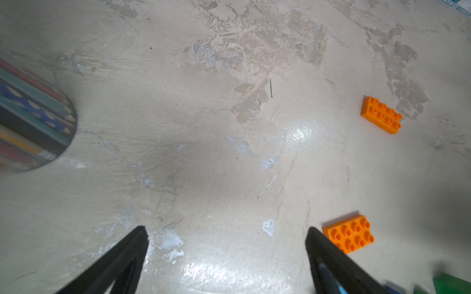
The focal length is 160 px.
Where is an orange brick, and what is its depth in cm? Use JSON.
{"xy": [381, 115], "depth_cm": 25.4}
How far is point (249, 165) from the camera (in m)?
0.201
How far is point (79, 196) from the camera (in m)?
0.156
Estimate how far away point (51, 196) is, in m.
0.151
